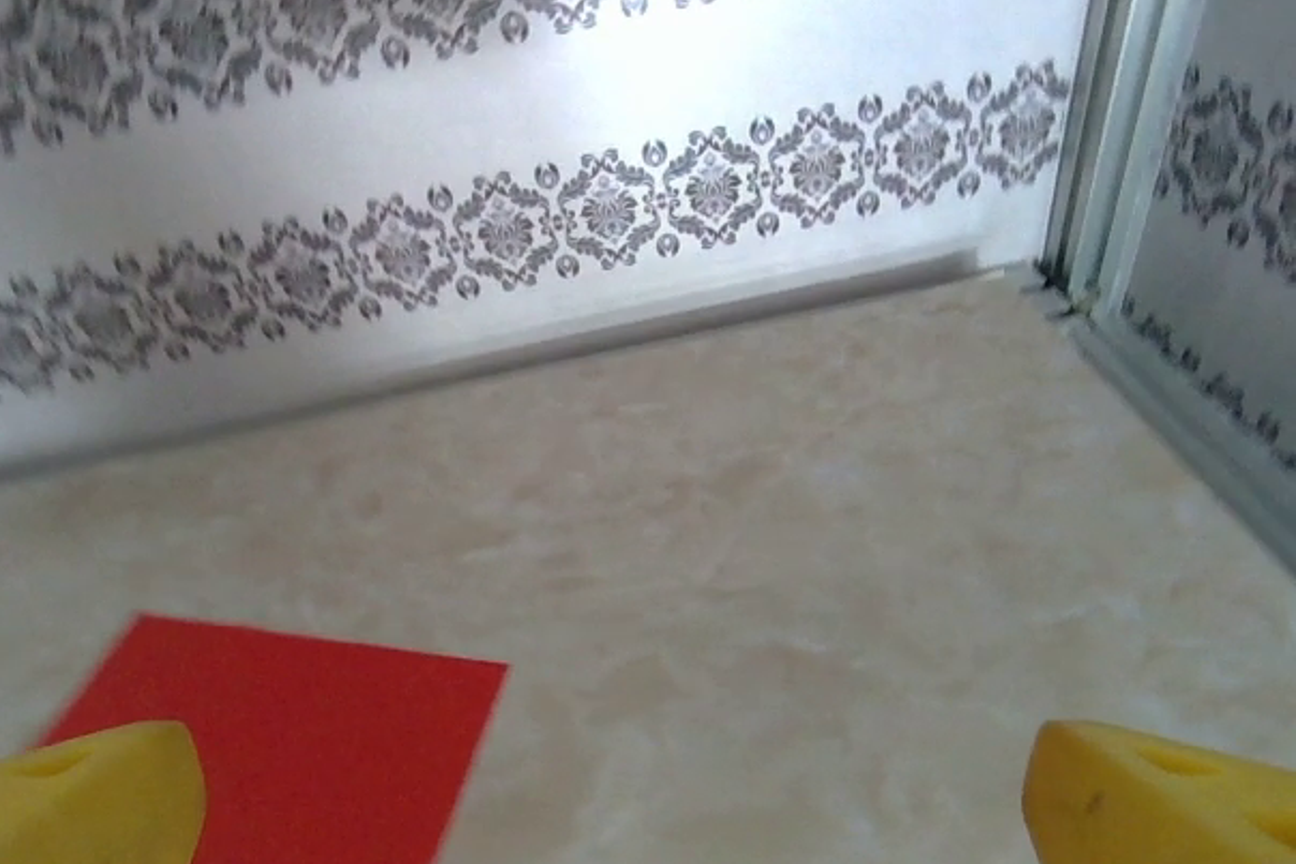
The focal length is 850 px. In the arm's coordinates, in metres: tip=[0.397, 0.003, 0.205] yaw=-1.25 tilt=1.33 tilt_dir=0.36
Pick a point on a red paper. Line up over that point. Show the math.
Red paper: pixel (335, 747)
Spot straight below the gripper: below the image
Error right in the image ≈ -0.142 m
Error up in the image ≈ 0.130 m
Image right, in the arm's axes = (cos(yaw), sin(yaw)) = (cos(-1.25), sin(-1.25)) = (0.315, -0.949)
Image up, in the arm's axes = (-sin(yaw), cos(yaw)) = (0.949, 0.315)
Move = error right × image right + error up × image up = -0.142 × (0.315, -0.949) + 0.130 × (0.949, 0.315) = (0.079, 0.176) m
Target = tip + move = (0.397, 0.003) + (0.079, 0.176) = (0.476, 0.179) m
Distance to move = √(0.079² + 0.176²) = 0.193 m
Lined up before moving (within 0.02 m)? 0.193 ≥ 0.02, so no
